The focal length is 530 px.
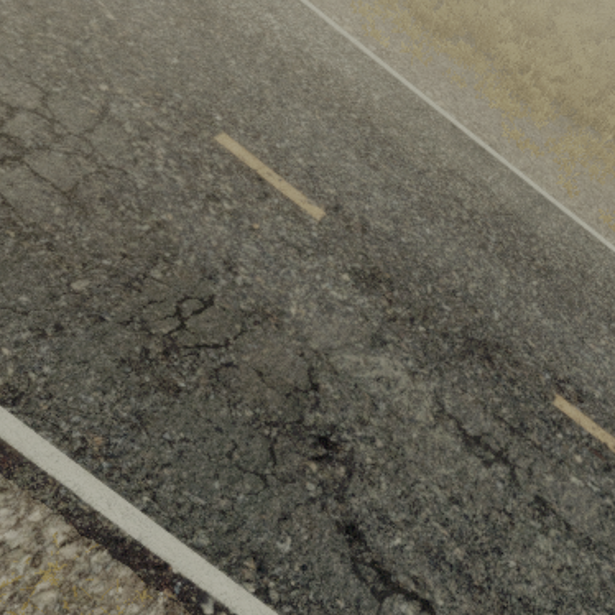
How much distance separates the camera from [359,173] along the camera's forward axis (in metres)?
6.87

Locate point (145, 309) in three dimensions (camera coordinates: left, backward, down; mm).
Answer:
(1421, -5070, 47)

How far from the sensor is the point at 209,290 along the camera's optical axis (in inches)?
210

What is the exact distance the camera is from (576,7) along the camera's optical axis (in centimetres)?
1305

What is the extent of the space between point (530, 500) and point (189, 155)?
17.0ft

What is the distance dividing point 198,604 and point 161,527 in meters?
0.64

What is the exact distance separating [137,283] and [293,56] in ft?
14.6

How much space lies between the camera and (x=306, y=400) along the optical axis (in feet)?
16.4

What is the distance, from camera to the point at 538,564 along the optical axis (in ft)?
15.3

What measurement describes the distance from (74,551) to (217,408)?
4.80 ft

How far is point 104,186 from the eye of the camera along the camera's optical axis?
5.64 metres

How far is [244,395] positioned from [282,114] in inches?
154

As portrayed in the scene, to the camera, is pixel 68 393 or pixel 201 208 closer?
pixel 68 393

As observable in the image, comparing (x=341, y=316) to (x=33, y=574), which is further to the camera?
(x=341, y=316)

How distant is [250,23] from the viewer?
7.90 metres

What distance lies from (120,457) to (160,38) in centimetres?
522

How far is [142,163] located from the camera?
592cm

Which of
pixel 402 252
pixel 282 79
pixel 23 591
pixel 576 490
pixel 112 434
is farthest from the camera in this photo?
pixel 282 79

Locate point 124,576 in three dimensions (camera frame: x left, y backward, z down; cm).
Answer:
(134, -405, 202)

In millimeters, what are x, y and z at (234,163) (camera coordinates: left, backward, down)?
(772, -6295, -1601)

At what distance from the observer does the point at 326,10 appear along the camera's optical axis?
30.0 ft

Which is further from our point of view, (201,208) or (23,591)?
(201,208)

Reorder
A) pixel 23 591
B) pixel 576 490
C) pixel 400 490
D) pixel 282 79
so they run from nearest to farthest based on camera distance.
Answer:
pixel 23 591
pixel 400 490
pixel 576 490
pixel 282 79
